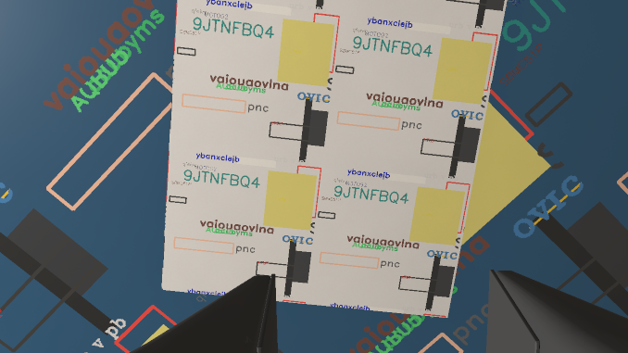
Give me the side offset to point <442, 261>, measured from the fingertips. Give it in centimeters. Should be 4.6 cm to the right.
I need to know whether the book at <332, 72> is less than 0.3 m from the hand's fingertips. Yes
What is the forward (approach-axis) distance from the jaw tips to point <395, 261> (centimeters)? About 14.9 cm along the axis.
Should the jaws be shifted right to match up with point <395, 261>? Yes
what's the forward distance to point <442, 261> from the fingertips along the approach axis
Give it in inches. Around 5.9 in forward.
